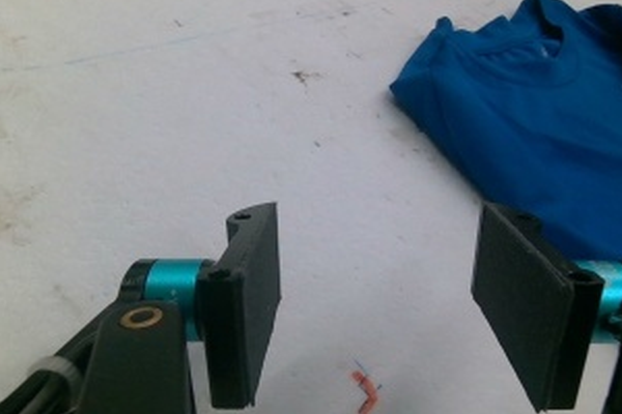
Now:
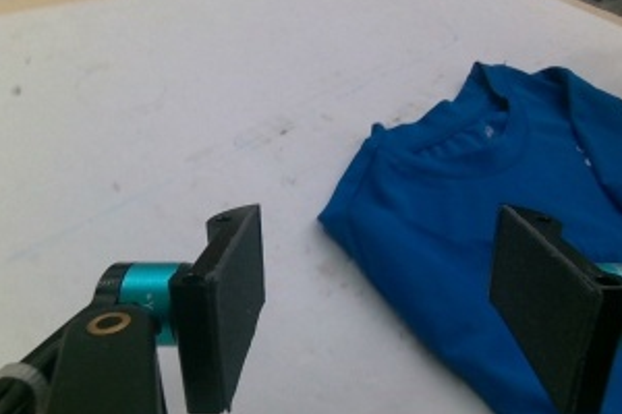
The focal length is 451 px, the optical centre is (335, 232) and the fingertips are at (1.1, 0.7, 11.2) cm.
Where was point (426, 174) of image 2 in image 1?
[490, 74]
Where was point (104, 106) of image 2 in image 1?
out of view
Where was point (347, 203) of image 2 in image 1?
[416, 83]
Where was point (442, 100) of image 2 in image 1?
[500, 15]
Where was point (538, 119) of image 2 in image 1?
[586, 54]
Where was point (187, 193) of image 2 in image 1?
[253, 44]
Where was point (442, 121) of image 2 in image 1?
[500, 34]
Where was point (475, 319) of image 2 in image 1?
[555, 192]
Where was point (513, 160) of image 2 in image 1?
[568, 81]
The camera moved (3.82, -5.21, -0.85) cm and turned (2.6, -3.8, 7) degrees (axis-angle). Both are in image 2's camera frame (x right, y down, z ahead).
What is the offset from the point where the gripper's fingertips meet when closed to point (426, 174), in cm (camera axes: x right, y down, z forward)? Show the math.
Same point in image 1: (490, 74)
Lens distortion: small
Without the rotation = (490, 74) rotated by (-2.6, 3.8, -7) degrees = (502, 74)
Shift in y = 74 - 174 = -100 px
Pixels from centre = 74 - 232 = -158 px
Depth = (focal length × move down - pixels from centre × move ahead) / shift = (451 × (-5.21) - (-158) × (-0.85)) / (-100) = (-2349.71 - 134.3) / (-100) = -2484.01 / (-100) = 24.8 cm
Right of the camera = (x - centre x) × depth / focal length = (426 - 335) × 24.8 / 451 = 5.0 cm
Down from the camera = (y - centre y) × depth / focal length = (174 - 232) × 24.8 / 451 = -3.2 cm
From the fingertips = (right, down, depth) - fingertips = (5.0, -3.2, 24.8) - (1.1, 0.7, 11.2) = (3.9, -3.9, 13.6) cm
Is that point where the fingertips would close? no
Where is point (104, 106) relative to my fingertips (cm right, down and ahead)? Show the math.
Same point in image 1: out of view, so can't triangulate
Depth ≈ 25.2 cm
Right of the camera ≈ -13.1 cm
Down from the camera ≈ -7.1 cm
From the fingertips = (right, down, depth) - fingertips = (-13.1, -7.1, 25.2) - (1.1, 0.7, 11.2) = (-14.2, -7.8, 14.0) cm
Is that point where the fingertips would close? no
